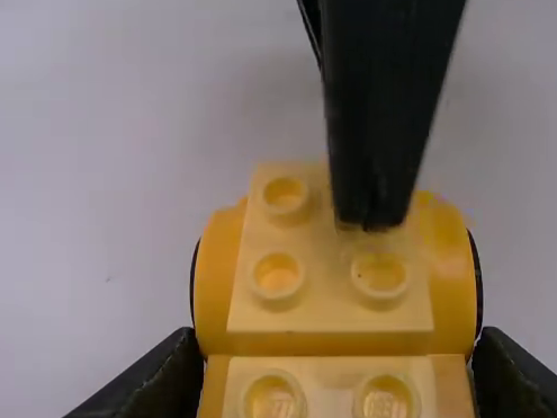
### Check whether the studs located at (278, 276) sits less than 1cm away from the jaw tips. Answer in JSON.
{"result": false}

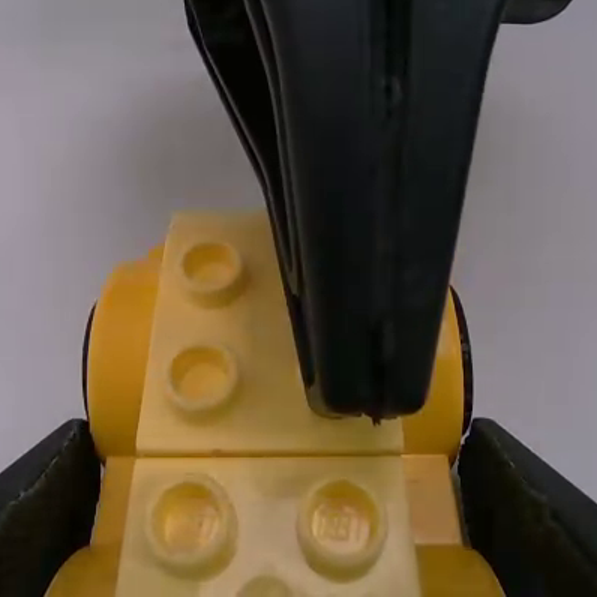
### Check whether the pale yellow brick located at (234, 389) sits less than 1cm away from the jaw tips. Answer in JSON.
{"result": false}

